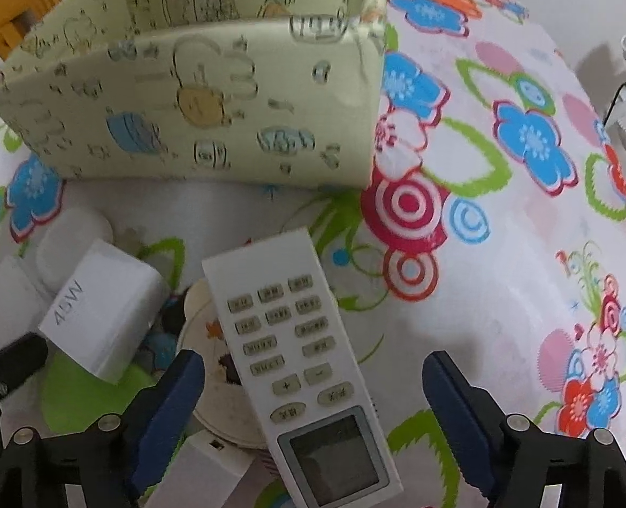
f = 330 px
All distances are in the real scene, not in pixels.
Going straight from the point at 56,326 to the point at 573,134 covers 37 cm.
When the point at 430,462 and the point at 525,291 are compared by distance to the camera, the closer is the point at 430,462.
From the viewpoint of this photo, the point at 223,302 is 12 cm away.
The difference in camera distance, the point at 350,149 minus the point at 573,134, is -7 cm.
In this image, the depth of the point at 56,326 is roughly 11 cm.
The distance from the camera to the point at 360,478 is 11 cm.
